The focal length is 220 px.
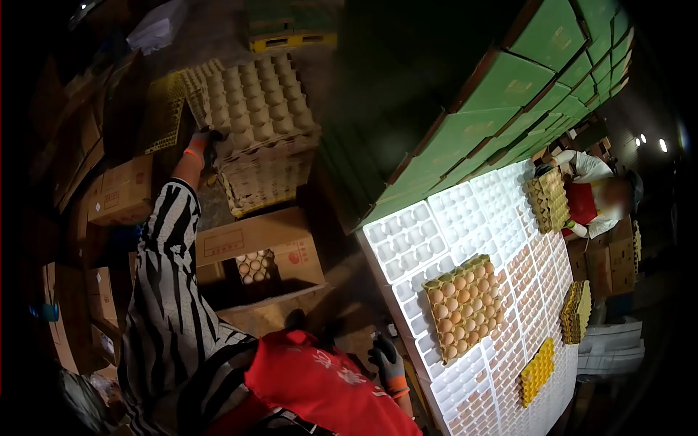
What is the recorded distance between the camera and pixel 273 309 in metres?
1.210

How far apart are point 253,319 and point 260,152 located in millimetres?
1032

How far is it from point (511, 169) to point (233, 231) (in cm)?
133.3

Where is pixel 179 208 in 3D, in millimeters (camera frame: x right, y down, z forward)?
(-281, -5, 289)

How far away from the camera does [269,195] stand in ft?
2.737

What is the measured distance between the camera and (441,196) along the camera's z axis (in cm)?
74.4

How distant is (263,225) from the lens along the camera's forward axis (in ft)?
2.433

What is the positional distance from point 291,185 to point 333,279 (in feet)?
2.468

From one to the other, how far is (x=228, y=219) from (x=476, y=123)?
1519mm

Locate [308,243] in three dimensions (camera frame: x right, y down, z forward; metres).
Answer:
(-0.148, 0.113, 0.781)

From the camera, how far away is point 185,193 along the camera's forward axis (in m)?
0.310

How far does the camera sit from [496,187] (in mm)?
842

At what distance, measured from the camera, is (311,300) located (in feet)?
4.310

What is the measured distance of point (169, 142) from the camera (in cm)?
120.9

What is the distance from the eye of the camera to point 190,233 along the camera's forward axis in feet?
0.987

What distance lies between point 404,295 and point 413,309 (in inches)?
2.43

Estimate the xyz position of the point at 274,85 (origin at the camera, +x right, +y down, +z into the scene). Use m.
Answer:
(-0.203, -0.338, 0.502)
